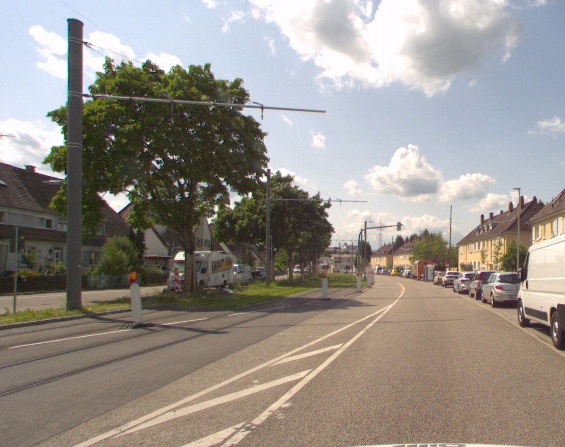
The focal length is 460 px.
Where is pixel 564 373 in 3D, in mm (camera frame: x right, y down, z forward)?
(3892, 2054, 5496)

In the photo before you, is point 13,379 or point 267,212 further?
point 267,212

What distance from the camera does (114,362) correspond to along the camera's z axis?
8829mm

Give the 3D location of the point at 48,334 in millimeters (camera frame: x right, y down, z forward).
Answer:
(-5276, 2700, 12975)

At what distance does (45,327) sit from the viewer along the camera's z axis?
574 inches

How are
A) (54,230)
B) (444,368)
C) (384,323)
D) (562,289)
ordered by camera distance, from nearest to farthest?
1. (444,368)
2. (562,289)
3. (384,323)
4. (54,230)

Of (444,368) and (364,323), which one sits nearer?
(444,368)

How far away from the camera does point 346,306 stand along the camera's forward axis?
1938cm

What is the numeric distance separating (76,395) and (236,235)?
1823 inches

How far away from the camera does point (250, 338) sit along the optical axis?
10820 mm

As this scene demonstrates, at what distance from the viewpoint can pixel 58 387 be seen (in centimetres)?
706

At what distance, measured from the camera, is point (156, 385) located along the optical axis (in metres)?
6.70

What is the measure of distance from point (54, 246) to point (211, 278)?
1527cm

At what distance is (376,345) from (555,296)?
361 centimetres

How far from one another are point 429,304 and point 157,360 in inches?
524

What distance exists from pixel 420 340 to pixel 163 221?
91.6ft

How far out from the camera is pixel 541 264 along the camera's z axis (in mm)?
8771

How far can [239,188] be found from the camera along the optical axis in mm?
30554

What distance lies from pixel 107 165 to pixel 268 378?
2091 centimetres

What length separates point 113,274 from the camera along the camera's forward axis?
39.1 meters

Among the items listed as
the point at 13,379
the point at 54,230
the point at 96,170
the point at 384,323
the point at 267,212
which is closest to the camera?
the point at 13,379

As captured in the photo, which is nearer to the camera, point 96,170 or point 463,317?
point 463,317

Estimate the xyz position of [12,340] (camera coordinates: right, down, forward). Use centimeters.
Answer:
(-558, 261, 1210)
